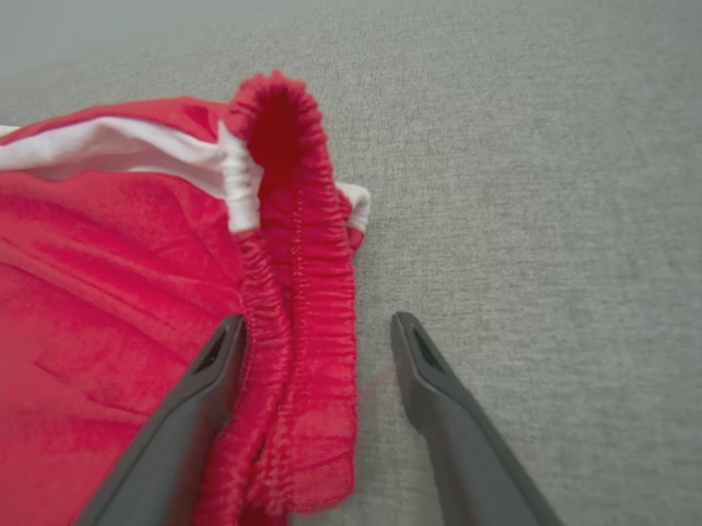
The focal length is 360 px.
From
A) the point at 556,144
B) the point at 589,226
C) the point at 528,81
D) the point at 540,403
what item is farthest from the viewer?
the point at 528,81

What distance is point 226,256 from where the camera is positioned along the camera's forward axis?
0.110 metres

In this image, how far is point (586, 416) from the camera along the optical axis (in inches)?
3.19

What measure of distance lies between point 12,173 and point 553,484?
208mm

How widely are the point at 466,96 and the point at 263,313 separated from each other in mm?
118

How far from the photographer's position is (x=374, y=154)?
0.136m

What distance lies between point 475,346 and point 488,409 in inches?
0.60

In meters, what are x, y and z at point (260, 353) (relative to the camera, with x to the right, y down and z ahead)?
(-0.024, 0.024, 0.091)

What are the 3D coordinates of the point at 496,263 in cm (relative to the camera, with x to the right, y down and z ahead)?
(4.0, 0.0, 10.4)

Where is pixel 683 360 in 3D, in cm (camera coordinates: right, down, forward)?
(7.5, 2.2, 8.5)

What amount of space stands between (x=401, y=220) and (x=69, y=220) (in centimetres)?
12.0

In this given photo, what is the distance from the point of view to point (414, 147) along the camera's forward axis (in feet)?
0.445

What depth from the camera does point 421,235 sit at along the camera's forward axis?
4.44 inches

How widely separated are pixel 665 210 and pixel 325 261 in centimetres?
9.5

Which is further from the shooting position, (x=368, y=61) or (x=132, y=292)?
(x=368, y=61)

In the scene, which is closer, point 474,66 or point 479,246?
point 479,246

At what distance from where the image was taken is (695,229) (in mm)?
103

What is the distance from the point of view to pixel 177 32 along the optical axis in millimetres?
266

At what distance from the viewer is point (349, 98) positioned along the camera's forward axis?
16.1cm

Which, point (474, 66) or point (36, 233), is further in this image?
point (474, 66)

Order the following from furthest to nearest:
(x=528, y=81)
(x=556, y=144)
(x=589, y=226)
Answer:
(x=528, y=81)
(x=556, y=144)
(x=589, y=226)

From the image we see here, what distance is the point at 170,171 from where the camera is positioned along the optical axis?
0.121 metres

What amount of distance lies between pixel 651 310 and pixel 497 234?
4.0 cm
